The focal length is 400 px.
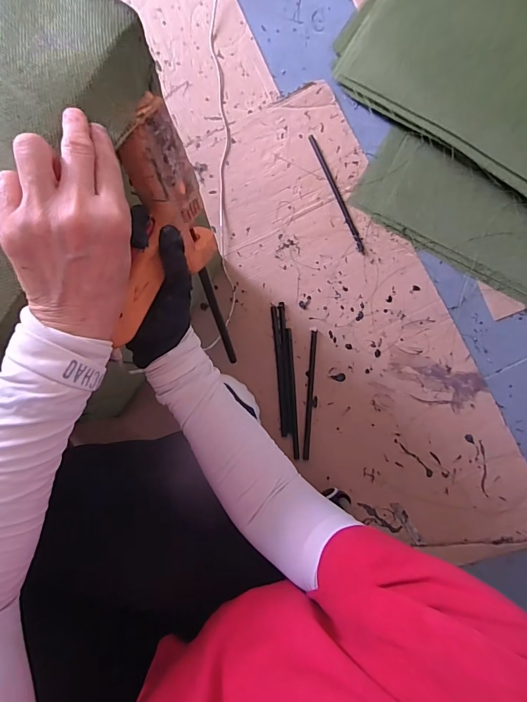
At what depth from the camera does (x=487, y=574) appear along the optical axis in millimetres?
794

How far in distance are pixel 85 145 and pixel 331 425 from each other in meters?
0.686

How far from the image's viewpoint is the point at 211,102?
85.1cm

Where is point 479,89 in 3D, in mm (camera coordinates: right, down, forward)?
(419, -508, 768)

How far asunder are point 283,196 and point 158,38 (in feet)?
1.463

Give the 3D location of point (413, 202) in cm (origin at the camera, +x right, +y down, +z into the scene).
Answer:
(31.5, -31.1, 83.1)

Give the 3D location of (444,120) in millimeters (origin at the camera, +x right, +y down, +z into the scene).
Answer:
(359, -459, 788)

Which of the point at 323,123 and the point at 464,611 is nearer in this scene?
the point at 464,611

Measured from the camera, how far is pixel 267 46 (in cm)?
86.3

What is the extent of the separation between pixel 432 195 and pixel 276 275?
365 millimetres

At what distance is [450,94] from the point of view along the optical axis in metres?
0.774

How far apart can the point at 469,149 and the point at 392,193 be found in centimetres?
16.7

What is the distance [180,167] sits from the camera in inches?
13.01

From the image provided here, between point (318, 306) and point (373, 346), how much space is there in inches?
5.54

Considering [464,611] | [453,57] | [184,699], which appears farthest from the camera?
[453,57]

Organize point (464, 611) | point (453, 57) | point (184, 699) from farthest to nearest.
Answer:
point (453, 57), point (184, 699), point (464, 611)

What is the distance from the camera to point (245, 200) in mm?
839

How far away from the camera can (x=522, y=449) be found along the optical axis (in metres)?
0.816

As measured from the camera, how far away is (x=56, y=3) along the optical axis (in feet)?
0.894

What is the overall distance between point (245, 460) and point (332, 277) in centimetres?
52.2

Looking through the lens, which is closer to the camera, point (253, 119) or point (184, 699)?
point (184, 699)

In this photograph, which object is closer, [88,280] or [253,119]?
[88,280]

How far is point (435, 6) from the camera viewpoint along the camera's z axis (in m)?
0.739
